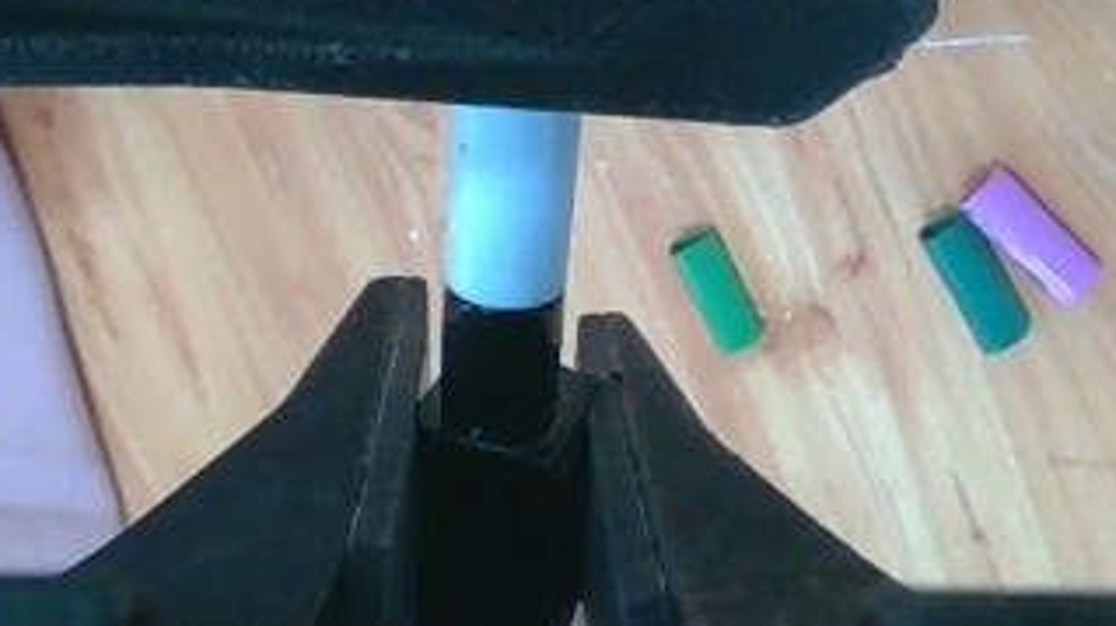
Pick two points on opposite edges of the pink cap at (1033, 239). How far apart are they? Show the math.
Actual span ≈ 3.1 cm
Opposite edges: (979, 185), (1085, 291)
Apparent span = √((1085 − 979)² + (291 − 185)²) = 150 px
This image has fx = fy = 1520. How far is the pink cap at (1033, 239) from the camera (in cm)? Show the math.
Depth = focal length × actual span / apparent span = 1520 × 3.1 / 150 = 31.4 cm
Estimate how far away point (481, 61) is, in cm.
9.2
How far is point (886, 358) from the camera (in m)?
0.359
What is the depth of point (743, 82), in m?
0.094
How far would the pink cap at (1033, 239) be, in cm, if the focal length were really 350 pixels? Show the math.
Depth = focal length × actual span / apparent span = 350 × 3.1 / 150 = 7.2 cm
